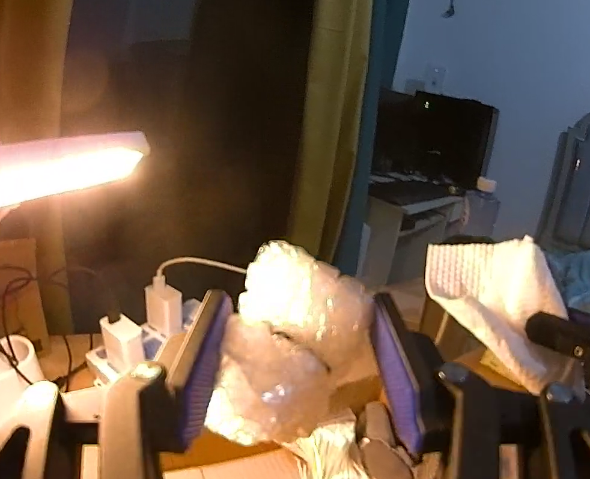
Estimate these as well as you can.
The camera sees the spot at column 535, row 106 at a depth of 1641 mm.
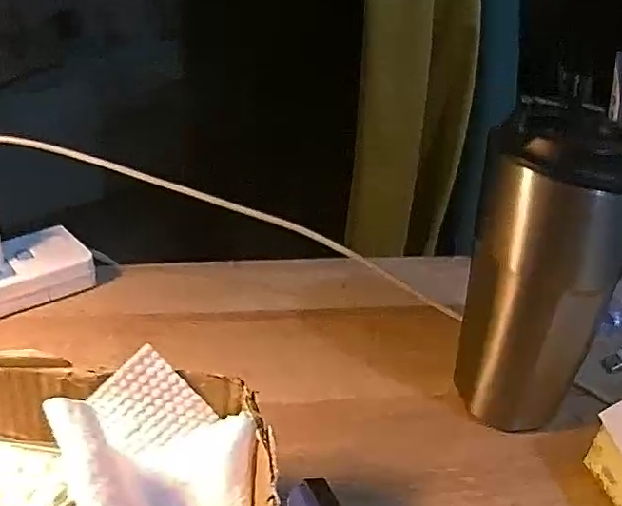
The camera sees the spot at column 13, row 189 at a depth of 658 mm.
